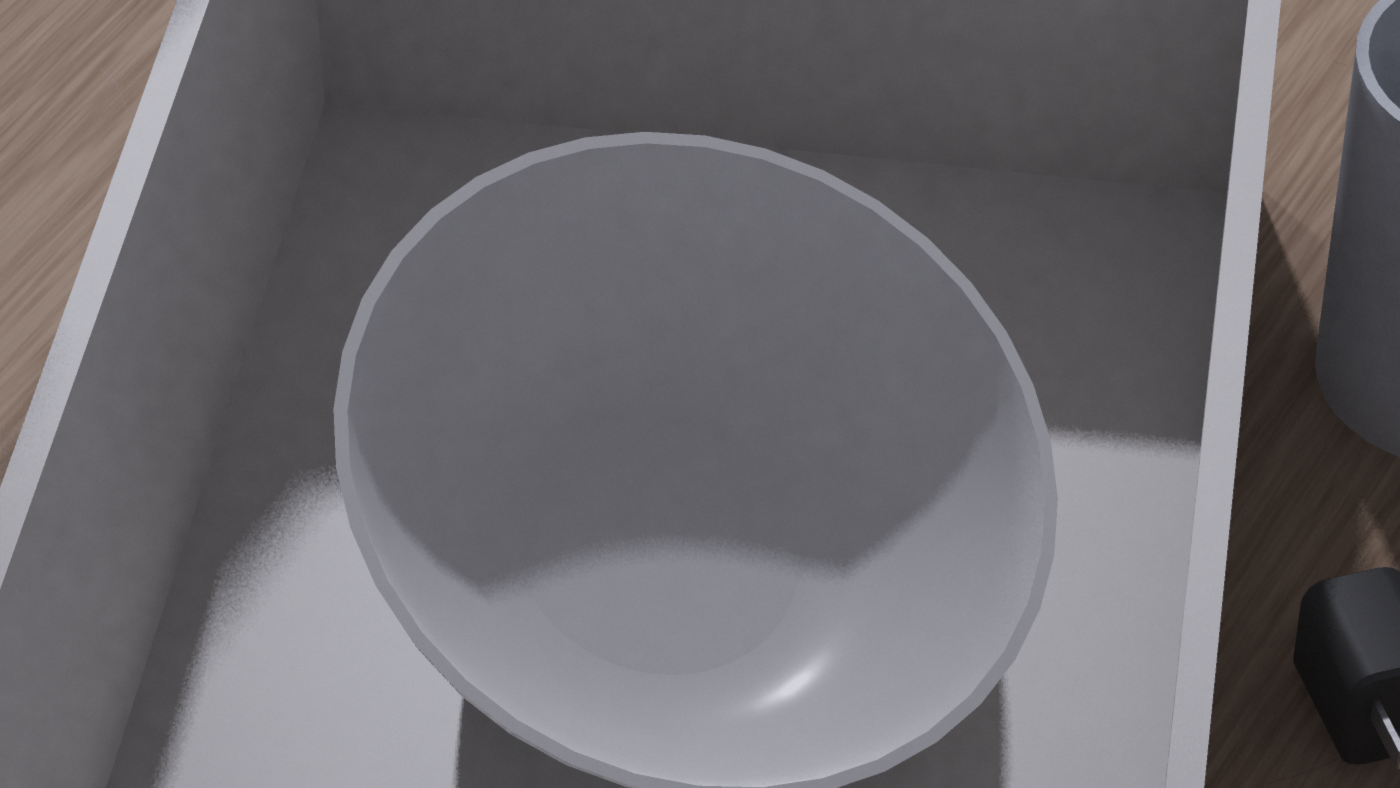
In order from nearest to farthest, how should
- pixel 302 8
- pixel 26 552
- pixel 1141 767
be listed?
pixel 26 552 < pixel 1141 767 < pixel 302 8

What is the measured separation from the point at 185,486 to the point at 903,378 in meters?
0.193

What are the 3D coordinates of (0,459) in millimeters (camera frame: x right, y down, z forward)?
(-176, 16, 1134)

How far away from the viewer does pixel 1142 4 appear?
45.51 inches

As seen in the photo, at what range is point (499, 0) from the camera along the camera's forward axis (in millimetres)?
1188

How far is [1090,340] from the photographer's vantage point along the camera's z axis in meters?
1.158

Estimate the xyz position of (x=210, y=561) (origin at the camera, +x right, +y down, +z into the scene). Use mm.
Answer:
(-120, 41, 1105)

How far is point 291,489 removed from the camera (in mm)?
1122

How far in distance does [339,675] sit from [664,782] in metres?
0.165

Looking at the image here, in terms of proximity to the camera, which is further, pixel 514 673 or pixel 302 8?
pixel 302 8

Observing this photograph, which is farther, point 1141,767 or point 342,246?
point 342,246

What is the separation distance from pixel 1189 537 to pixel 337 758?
8.56 inches

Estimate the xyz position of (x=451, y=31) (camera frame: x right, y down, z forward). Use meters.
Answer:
(-0.066, -0.096, 1.199)

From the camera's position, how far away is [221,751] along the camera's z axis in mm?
1062

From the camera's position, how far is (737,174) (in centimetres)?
101.5

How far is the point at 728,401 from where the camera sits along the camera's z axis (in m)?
1.029

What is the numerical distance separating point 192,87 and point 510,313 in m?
0.109

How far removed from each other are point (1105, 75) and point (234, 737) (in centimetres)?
29.2

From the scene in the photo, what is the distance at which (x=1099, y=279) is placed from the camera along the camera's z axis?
117.4cm

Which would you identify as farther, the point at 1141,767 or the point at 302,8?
the point at 302,8

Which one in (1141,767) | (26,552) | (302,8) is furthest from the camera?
(302,8)

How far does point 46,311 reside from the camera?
3.844 feet

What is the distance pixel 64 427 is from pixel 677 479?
0.139 m
